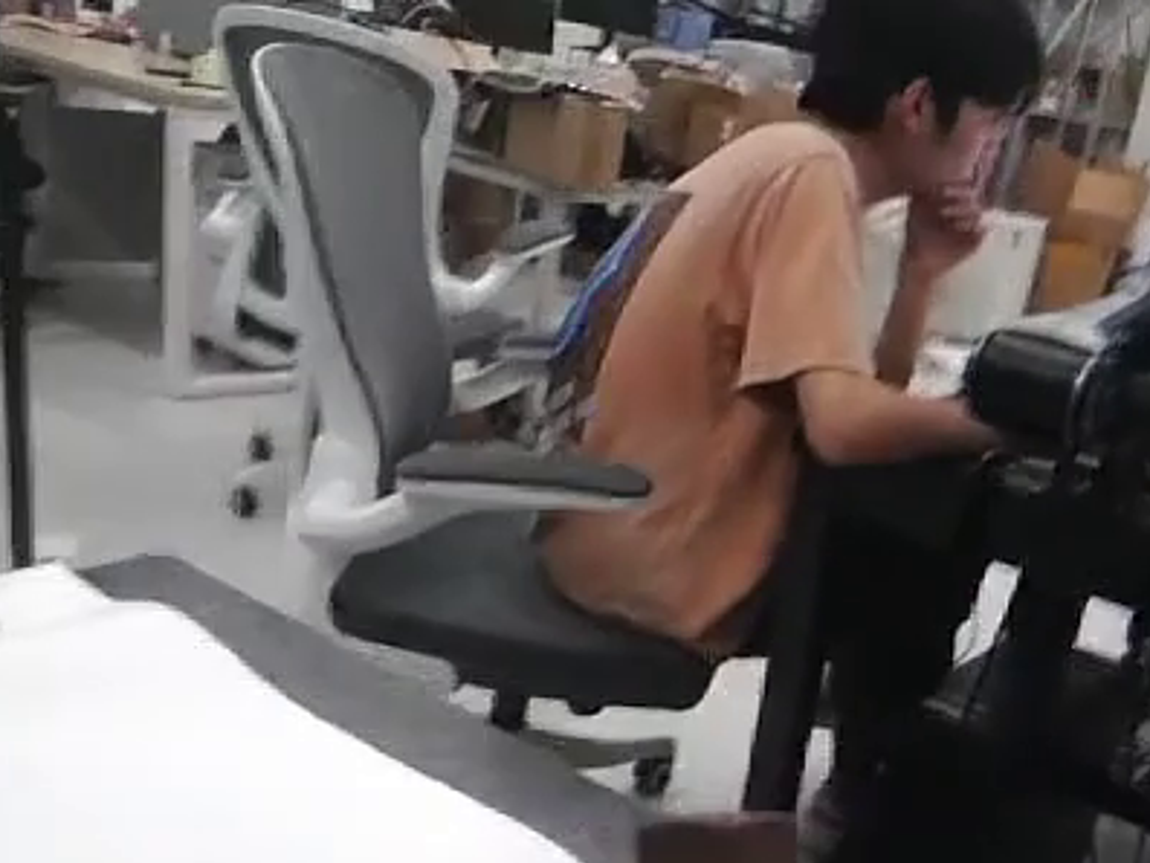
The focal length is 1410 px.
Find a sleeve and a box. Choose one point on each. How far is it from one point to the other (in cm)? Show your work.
Sleeve: at (803, 247), depth ~ 143.9 cm
Box: at (566, 137), depth ~ 327.9 cm
Offset across the image ~ 86.2 cm
Depth offset = 327.9 - 143.9 = 184.0 cm
Total distance = sqrt(offset across the image**2 + depth offset**2) = sqrt(86.2**2 + 184.0**2) = 203.2 cm
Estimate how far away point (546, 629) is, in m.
1.648
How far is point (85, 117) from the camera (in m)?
3.896
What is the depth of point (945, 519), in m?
1.404
